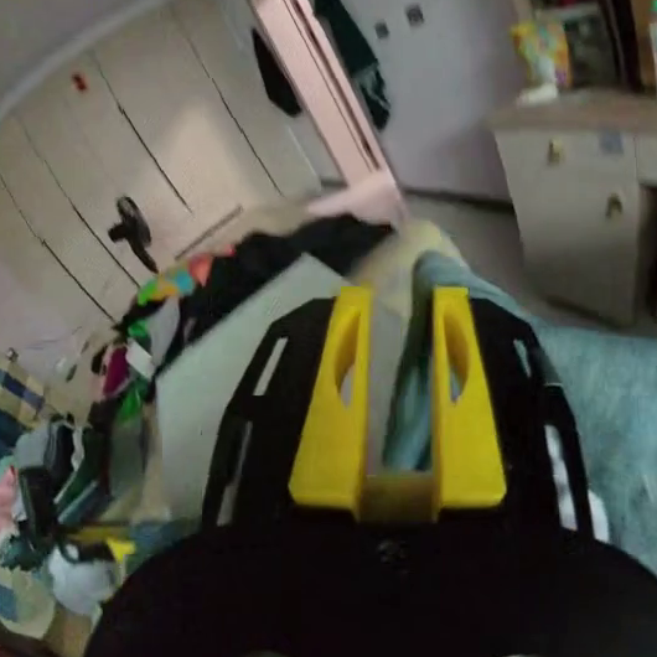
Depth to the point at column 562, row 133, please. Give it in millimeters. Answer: 644 mm
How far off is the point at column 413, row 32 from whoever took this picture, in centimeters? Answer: 137.1 cm
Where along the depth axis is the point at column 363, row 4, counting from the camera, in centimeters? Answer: 145.0 cm
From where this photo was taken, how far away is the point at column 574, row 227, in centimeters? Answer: 82.9 cm
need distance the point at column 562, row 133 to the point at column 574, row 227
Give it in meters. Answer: 0.309 m
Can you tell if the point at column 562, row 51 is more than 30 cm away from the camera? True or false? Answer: true
